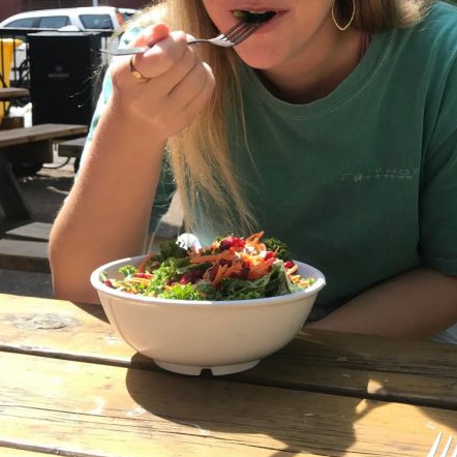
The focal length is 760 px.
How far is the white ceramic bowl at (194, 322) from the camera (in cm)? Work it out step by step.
Endpoints: (90, 277), (323, 286)
Real span ≈ 28.4 cm
Span in the image = √((323 − 90)² + (286 − 277)²) = 233 px
Depth = focal length × real span ÷ span in the image = 760 × 28.4 ÷ 233 = 92.6 cm
